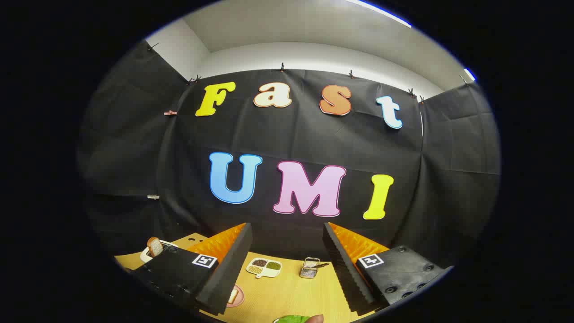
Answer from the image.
- What is the direct line distance between the white divided dish at <264, 267> and the small metal rack at <309, 268> in centimeters?
= 21.0
- The white divided dish at <264, 267> vs the spot at pixel <233, 204>: is the first one farther from the camera? Return a boolean.
= false
- How far off is the small metal rack at <309, 268> from whoever took this picture in centimeters?
= 48.6
- How far does the spot at pixel <233, 204> sit from the spot at pixel <179, 92> in centimeters?
= 122.6
- How far from the camera would you say the spot at pixel <392, 114> is in centimeters?
= 68.3
- Assess if the spot at pixel <179, 92> is at a larger distance from the camera than the spot at pixel <396, 77>. Return a boolean.
= true
- The spot at pixel <392, 114> to the spot at pixel <396, 77>, how far in centimeters?
= 52.1
- what is distance of the spot at pixel <279, 258> to the camera
I need it in centimeters.
= 65.1
